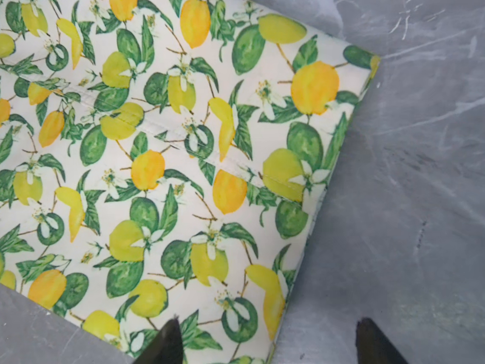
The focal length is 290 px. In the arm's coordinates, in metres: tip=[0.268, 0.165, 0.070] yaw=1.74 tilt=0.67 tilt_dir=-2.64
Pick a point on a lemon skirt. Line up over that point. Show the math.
Lemon skirt: pixel (109, 131)
Spot straight below the gripper: (290, 297)
Offset right in the picture ~ -0.111 m
Offset up in the picture ~ 0.086 m
Picture right, in the arm's axes = (cos(yaw), sin(yaw)) = (cos(1.74), sin(1.74)) = (-0.168, 0.986)
Picture up, in the arm's axes = (-sin(yaw), cos(yaw)) = (-0.986, -0.168)
Move = offset right * picture right + offset up * picture up = -0.111 * (-0.168, 0.986) + 0.086 * (-0.986, -0.168) = (-0.066, -0.124) m
Target = tip + move = (0.268, 0.165) + (-0.066, -0.124) = (0.202, 0.041) m
Distance to move = sqrt((-0.066)**2 + (-0.124)**2) = 0.140 m
Lined up before the move (within 0.02 m)? 0.140 >= 0.02, so no
